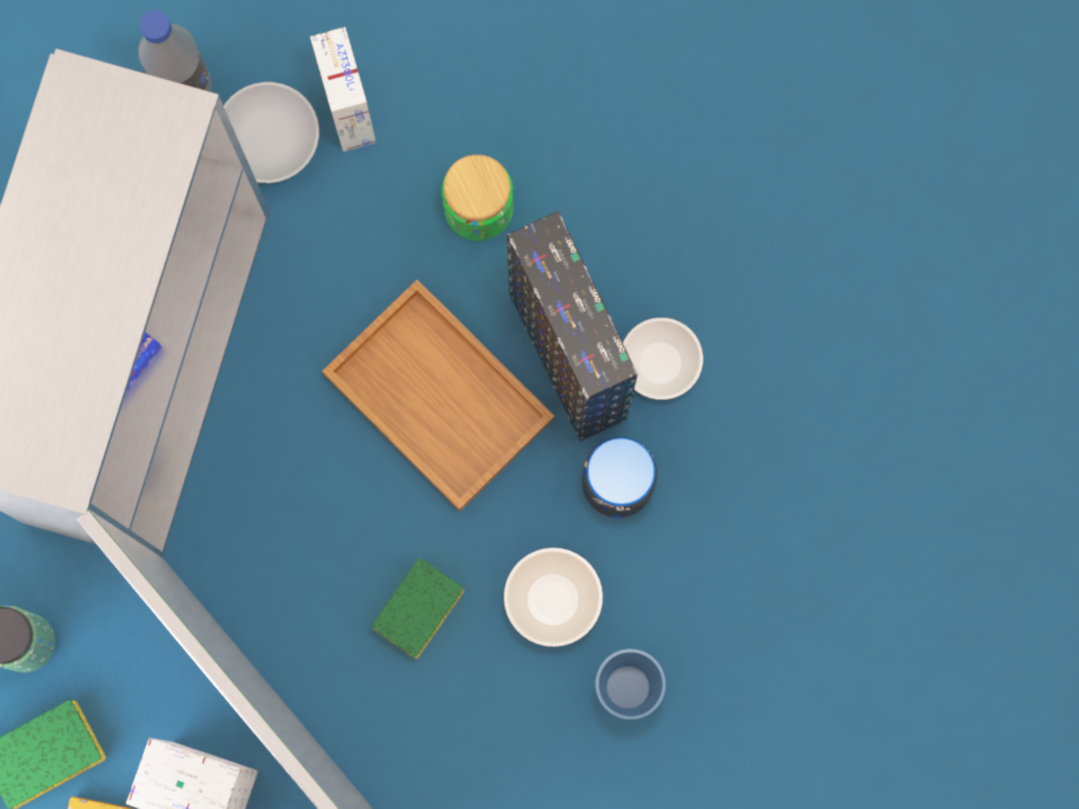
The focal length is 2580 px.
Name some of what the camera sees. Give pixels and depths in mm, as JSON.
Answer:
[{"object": "box", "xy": [343, 89], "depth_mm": 2655}, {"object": "sponge", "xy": [46, 753], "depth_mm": 2684}]

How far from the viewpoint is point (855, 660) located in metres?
2.734

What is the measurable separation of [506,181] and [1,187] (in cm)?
56.0

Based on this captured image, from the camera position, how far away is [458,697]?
2.727 m

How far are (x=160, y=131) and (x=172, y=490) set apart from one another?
53.5cm

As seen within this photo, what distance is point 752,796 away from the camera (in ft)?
8.896

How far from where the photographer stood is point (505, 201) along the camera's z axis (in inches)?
106.57

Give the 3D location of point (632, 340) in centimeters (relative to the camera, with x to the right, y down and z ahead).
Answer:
(10.0, -6.9, 276.4)

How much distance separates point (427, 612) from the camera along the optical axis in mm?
2711

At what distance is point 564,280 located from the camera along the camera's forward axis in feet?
8.171

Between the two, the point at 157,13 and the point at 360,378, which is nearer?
the point at 157,13

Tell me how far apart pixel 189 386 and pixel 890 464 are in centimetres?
75.5

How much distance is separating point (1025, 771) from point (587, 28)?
0.929 meters

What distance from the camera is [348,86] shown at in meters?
2.655

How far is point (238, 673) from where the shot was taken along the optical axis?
241.6cm

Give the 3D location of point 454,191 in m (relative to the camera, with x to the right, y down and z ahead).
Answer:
(-0.089, -0.223, 2.707)

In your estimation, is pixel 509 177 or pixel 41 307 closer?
pixel 41 307

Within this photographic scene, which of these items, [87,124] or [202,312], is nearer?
[87,124]
